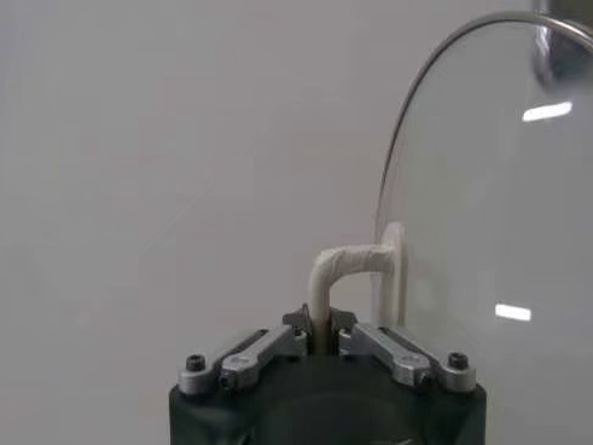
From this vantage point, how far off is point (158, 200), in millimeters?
Roughly 644 millimeters.
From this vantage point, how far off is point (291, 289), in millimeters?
Roughly 597 millimeters.
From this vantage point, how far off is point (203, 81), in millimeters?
Roughly 648 millimeters.
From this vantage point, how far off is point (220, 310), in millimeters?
Roughly 612 millimeters.
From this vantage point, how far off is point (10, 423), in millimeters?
Roughly 652 millimeters.
